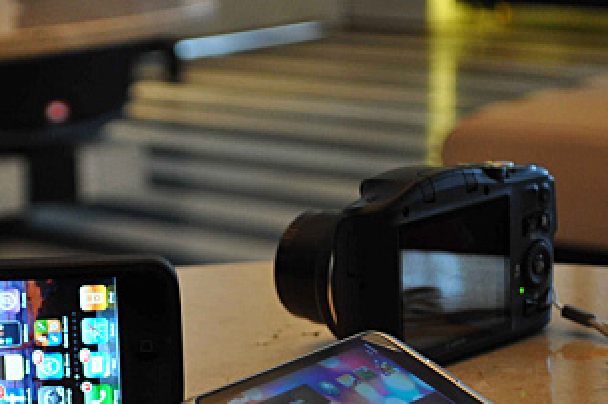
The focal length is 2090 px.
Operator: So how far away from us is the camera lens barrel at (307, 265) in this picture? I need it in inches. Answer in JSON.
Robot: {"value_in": 31.4}
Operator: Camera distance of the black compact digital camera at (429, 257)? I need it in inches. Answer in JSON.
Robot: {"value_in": 31.1}
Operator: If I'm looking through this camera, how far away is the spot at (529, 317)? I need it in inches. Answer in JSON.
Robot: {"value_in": 32.7}
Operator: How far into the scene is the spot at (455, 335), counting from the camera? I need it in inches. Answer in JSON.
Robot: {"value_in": 31.7}
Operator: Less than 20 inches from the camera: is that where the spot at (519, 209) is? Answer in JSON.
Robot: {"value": false}
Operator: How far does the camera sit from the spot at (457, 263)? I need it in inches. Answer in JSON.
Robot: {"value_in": 31.6}
